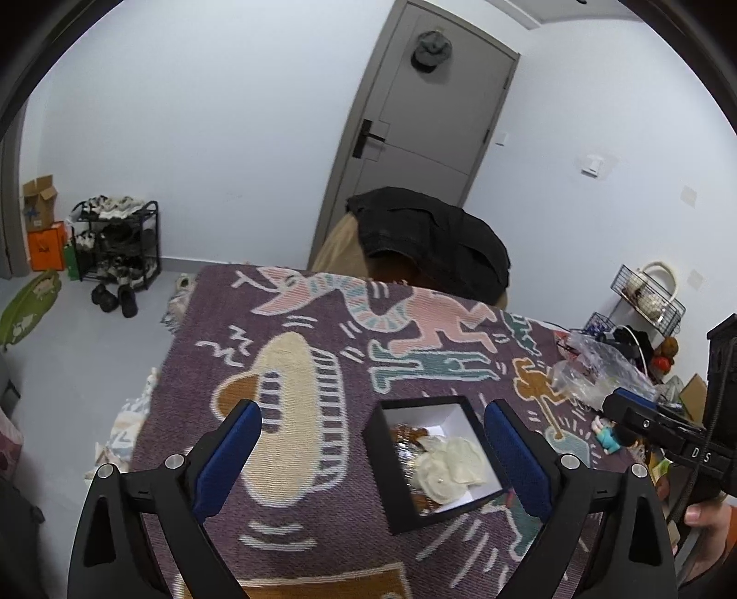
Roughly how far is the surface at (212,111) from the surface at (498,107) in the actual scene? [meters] about 1.70 metres
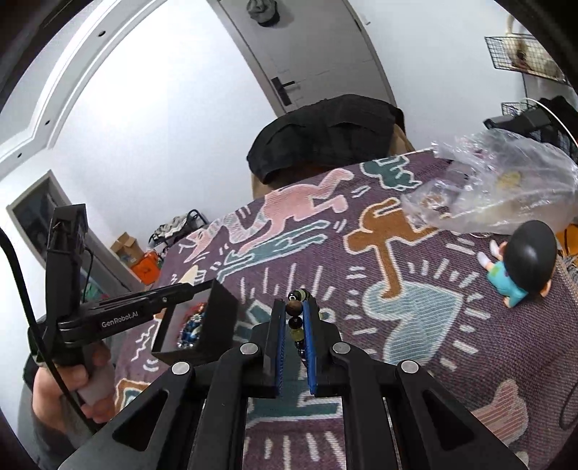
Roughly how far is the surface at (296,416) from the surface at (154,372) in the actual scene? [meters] about 0.28 metres
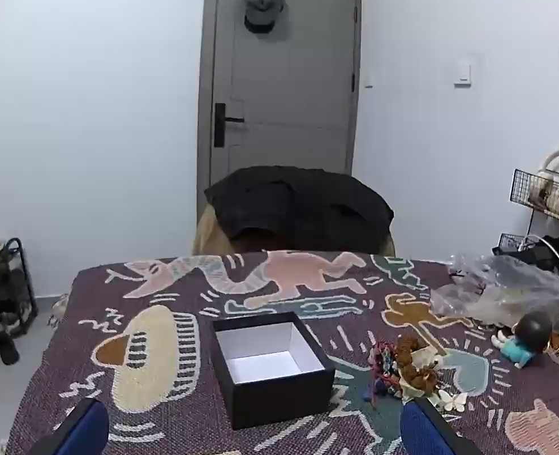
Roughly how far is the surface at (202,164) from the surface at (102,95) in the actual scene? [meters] about 0.65 metres
